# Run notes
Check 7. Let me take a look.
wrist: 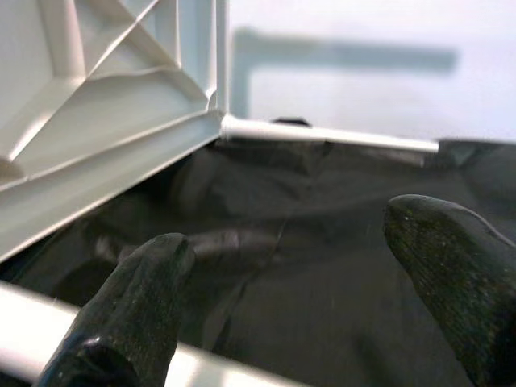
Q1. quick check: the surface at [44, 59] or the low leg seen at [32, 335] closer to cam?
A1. That would be the low leg seen at [32, 335].

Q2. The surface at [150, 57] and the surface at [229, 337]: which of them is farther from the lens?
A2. I'd go with the surface at [150, 57].

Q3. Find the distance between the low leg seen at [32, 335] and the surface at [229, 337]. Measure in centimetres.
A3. About 10.3 cm apart.

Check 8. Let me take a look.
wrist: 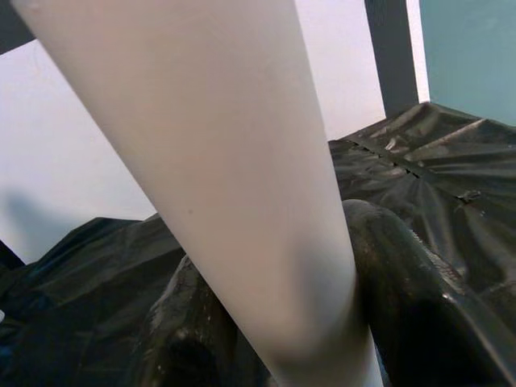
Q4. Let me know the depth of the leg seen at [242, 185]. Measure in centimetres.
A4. Its depth is about 5.2 cm.

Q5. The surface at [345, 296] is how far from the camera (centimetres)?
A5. About 6.4 cm.

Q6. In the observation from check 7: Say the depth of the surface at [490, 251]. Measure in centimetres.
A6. Maybe 6.4 cm.

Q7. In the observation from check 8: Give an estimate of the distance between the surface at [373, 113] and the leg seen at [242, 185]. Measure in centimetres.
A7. Close to 58.7 cm.

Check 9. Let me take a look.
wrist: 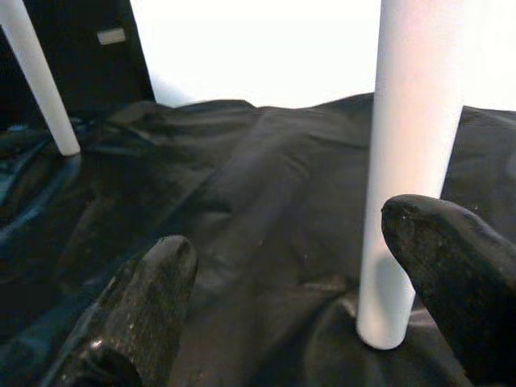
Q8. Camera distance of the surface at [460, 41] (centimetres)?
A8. 10.2 cm.

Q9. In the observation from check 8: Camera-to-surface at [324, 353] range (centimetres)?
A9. The surface at [324, 353] sits about 6.7 cm away.

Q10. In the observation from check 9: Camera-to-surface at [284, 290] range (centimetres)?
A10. Close to 19.0 cm.

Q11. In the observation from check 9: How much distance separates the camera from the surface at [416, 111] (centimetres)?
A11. 11.4 cm, roughly.

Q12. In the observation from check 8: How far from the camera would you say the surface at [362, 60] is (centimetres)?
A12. Estimated at 55.0 cm.

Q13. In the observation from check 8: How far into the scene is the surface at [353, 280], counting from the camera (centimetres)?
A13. The surface at [353, 280] sits about 6.5 cm away.

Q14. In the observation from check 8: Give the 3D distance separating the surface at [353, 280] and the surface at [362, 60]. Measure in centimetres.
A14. Looks like 56.1 cm.

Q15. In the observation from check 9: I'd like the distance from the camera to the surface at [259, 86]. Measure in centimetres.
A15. Estimated at 54.8 cm.

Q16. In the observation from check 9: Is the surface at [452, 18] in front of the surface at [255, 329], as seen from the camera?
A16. Yes

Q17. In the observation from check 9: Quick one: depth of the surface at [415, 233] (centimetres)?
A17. Its depth is about 8.6 cm.

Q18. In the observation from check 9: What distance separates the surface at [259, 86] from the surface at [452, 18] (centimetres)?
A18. I'd say 46.9 cm.

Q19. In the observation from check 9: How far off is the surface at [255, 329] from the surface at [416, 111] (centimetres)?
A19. Close to 12.7 cm.

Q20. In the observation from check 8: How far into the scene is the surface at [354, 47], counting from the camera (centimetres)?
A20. The camera is 54.0 cm from the surface at [354, 47].

